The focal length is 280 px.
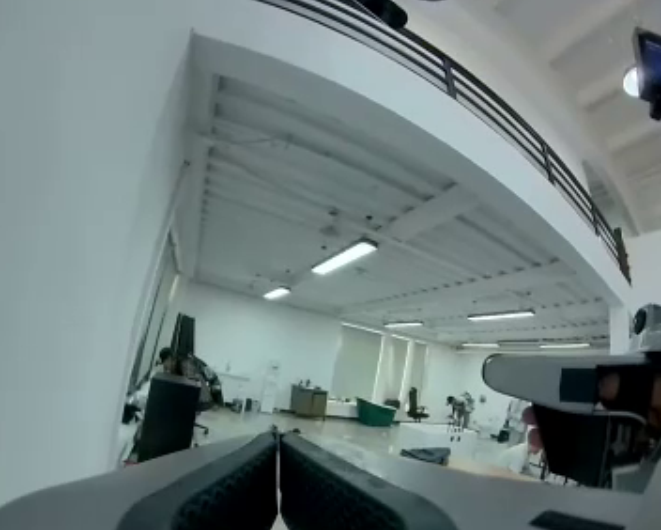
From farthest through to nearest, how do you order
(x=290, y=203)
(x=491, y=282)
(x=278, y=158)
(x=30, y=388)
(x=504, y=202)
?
(x=491, y=282) > (x=290, y=203) > (x=278, y=158) > (x=504, y=202) > (x=30, y=388)

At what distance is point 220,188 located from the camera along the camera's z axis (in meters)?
2.65

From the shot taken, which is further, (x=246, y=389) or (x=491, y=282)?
(x=246, y=389)

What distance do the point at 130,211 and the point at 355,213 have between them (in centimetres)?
213.0

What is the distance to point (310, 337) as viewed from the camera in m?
6.56

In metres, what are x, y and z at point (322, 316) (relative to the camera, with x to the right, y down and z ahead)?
(-0.186, 1.243, 6.796)

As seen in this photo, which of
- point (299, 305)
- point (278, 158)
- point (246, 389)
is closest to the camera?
point (278, 158)

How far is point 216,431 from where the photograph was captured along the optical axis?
12.281ft

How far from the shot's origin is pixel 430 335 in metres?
7.10

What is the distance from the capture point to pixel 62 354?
1.937 feet

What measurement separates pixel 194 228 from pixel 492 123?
344.5 centimetres

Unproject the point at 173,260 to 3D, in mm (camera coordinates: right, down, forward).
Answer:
(-2372, -116, 3916)

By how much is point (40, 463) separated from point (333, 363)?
6.57 meters

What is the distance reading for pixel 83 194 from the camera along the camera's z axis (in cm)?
57.6

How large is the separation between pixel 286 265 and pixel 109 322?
3.65m

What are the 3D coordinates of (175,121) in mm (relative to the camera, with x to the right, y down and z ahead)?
(-767, -776, 1275)

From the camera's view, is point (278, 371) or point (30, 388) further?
point (278, 371)

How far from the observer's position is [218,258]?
475.5cm

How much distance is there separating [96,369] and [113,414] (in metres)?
0.72

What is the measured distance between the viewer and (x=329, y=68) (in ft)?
4.15

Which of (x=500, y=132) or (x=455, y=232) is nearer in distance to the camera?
(x=500, y=132)

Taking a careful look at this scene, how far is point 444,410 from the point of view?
22.029ft

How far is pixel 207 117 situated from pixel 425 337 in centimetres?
694.0
